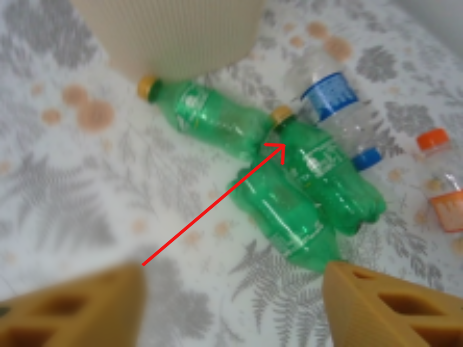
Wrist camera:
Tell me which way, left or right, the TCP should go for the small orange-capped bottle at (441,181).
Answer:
Right, that's it.
